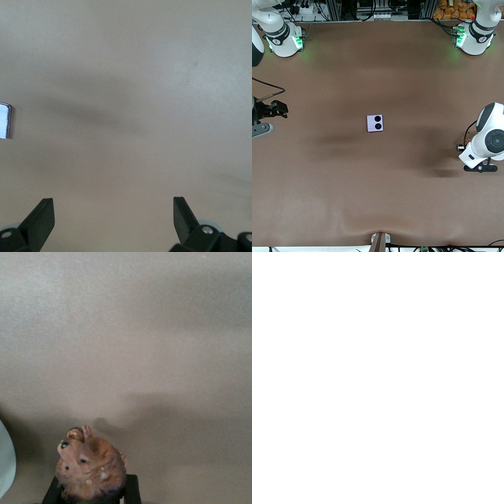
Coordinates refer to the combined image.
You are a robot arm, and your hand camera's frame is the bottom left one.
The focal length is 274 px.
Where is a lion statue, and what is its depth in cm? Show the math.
Pixel: (89, 476)
Endpoints: (61, 494), (119, 494)
Size in the image = 119 − 61 = 58 px
Actual size ≈ 2.7 cm
Depth = focal length × actual size ÷ size in the image = 274 × 2.7 ÷ 58 = 12.8 cm
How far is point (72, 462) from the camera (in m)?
0.119
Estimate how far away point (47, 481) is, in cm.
22.6
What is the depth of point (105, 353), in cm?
18.3
